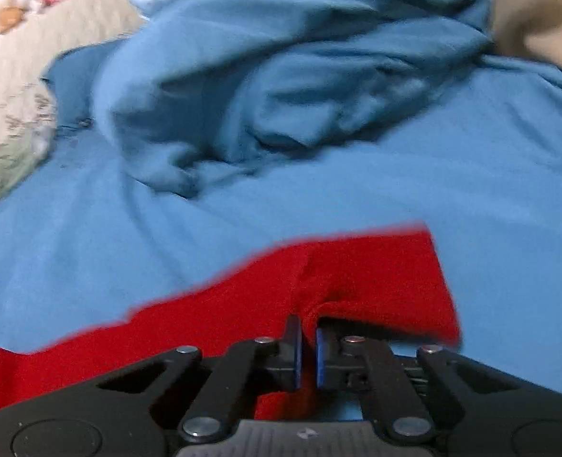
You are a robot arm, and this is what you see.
Operator: Is the camera more than 6 centimeters away from the surface at x=480, y=268?
Robot: yep
Operator: Is the surface at x=560, y=207 nearer the camera than the surface at x=275, y=133 is?
Robot: yep
Operator: Camera-wise, the surface at x=140, y=210 or the surface at x=524, y=47, which is closer? Tell me briefly.
Robot: the surface at x=140, y=210
Operator: Tell me how far into the scene the surface at x=309, y=176 sits, measured from the camera. Tell me briefly.
Robot: Looks like 24.1 centimeters.
Operator: Camera-to-surface at x=296, y=108 range? Tell me briefly.
Robot: Estimated at 25.3 centimeters.
